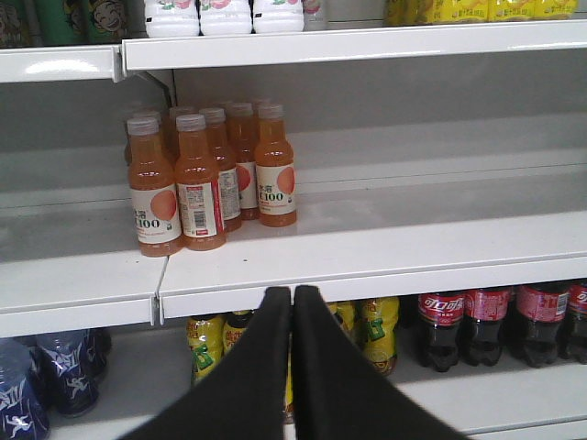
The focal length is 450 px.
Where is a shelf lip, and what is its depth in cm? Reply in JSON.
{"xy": [145, 54], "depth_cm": 46.6}
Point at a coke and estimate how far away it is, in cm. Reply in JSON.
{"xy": [441, 309], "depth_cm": 79.4}
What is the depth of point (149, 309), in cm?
57.3
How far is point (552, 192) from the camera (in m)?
0.854
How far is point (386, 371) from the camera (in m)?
0.835
